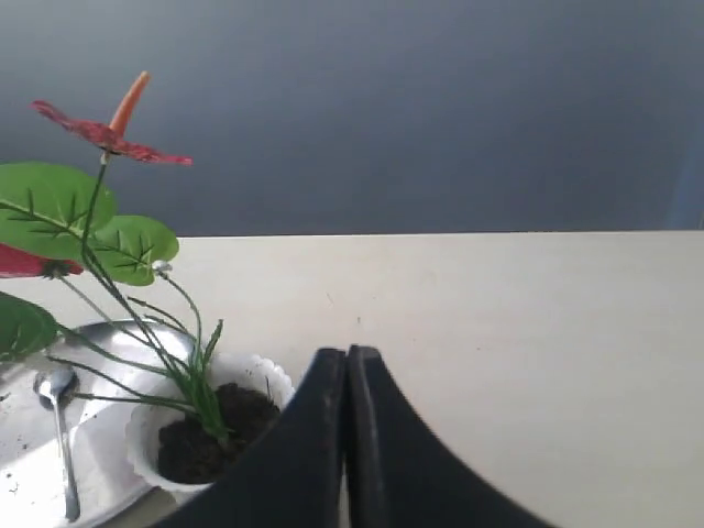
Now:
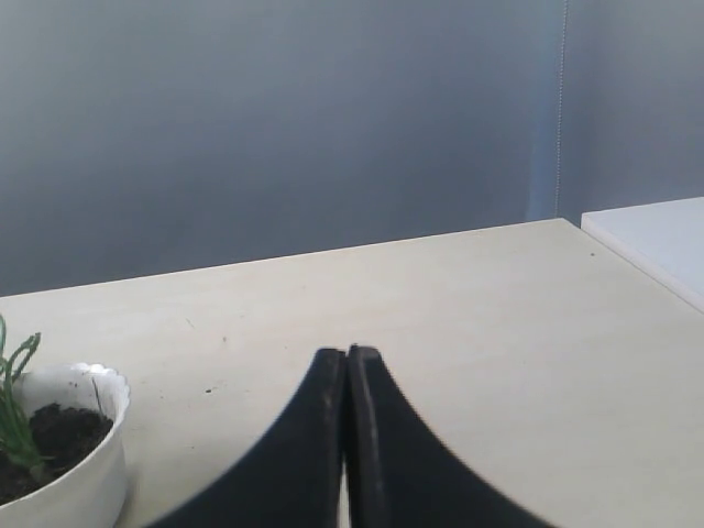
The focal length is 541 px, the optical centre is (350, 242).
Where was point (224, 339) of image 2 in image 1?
[358, 319]
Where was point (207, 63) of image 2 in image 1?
[356, 19]
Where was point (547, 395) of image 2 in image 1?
[658, 441]
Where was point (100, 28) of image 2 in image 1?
out of view
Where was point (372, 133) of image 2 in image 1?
[514, 98]
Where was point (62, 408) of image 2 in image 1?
[238, 387]
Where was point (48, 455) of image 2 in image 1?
[231, 428]
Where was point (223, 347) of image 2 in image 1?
[357, 328]
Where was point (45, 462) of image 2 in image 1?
[229, 434]
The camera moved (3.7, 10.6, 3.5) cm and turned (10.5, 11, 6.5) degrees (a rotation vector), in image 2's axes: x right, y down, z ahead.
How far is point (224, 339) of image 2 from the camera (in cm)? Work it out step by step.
In image 1: (358, 319)
Lens distortion: small
Without the rotation = (358, 319) rotated by (-10.5, -11, -6.5) degrees = (266, 431)
Disparity in y = 431 - 339 = 92 px
Pixels from centre = 431 - 242 = 189 px
Depth = (focal length × move down - pixels from centre × move ahead) / disparity = (541 × 10.6 - 189 × 3.5) / 92 = (5734.6 - 661.5) / 92 = 5073.1 / 92 = 55.1 cm
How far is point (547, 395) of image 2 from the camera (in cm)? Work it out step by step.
In image 1: (658, 441)
Lens distortion: small
Without the rotation = (658, 441) rotated by (-10.5, -11, -6.5) degrees = (576, 507)
Disparity in y = 507 - 395 = 112 px
Pixels from centre = 507 - 242 = 265 px
Depth = (focal length × move down - pixels from centre × move ahead) / disparity = (541 × 10.6 - 265 × 3.5) / 112 = (5734.6 - 927.5) / 112 = 4807.1 / 112 = 42.9 cm
